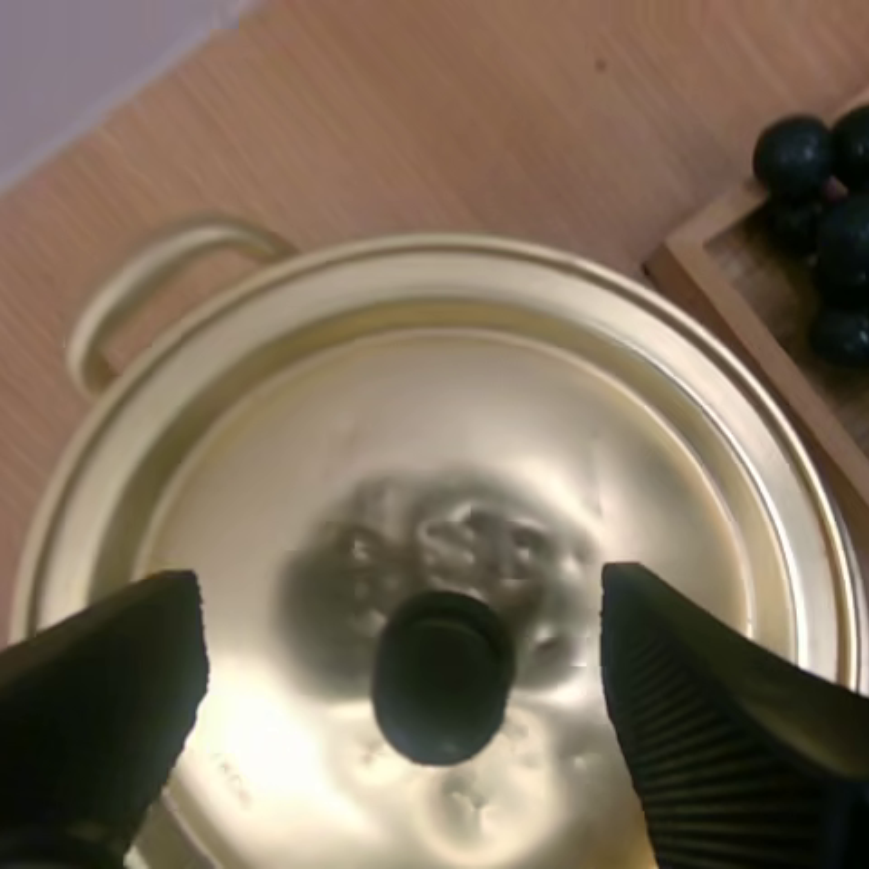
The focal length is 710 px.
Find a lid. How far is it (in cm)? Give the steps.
Pixel: (489, 417)
Edge pixels: (28, 552), (848, 552)
Span in the image = 848 − 28 = 820 px
Actual span ≈ 16.8 cm
Depth = focal length × actual span / span in the image = 710 × 16.8 / 820 = 14.5 cm
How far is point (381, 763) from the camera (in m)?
0.143
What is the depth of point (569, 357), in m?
0.149
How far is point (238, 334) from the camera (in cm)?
14.0
